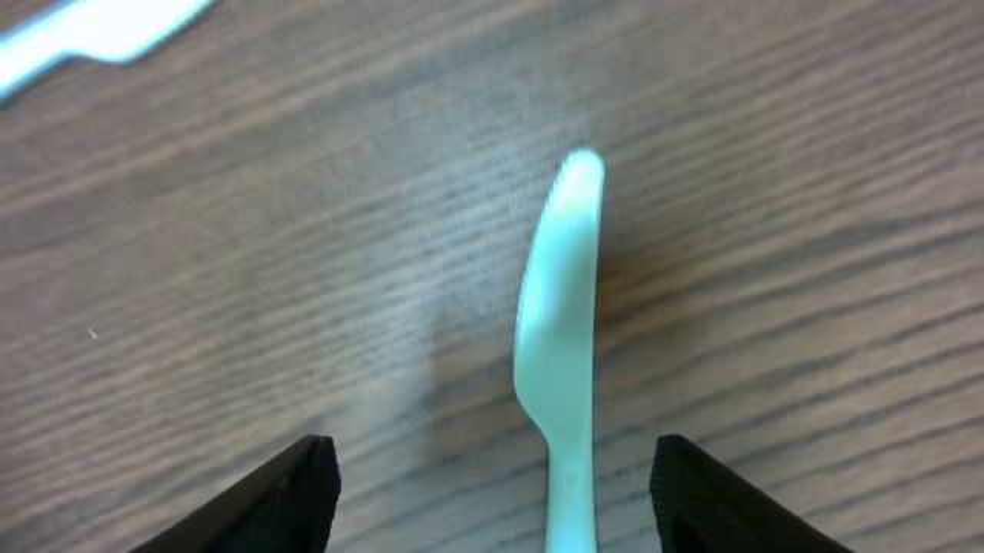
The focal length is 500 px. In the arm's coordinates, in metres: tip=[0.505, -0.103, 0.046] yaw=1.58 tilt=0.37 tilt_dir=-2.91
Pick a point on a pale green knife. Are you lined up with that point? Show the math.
Pale green knife: pixel (555, 317)
Going straight down, the gripper lands at: (503, 383)
Offset right in the image ≈ 0.014 m
Offset up in the image ≈ 0.020 m
Image right, in the arm's axes = (cos(yaw), sin(yaw)) = (cos(1.58), sin(1.58)) = (-0.009, 1.000)
Image up, in the arm's axes = (-sin(yaw), cos(yaw)) = (-1.000, -0.009)
Move = offset right × image right + offset up × image up = 0.014 × (-0.009, 1.000) + 0.020 × (-1.000, -0.009) = (-0.020, 0.014) m
Target = tip + move = (0.505, -0.103) + (-0.020, 0.014) = (0.485, -0.089) m
Length of the move = √((-0.020)² + 0.014²) = 0.024 m
Lined up (within 0.02 m)? 0.024 ≥ 0.02, so no
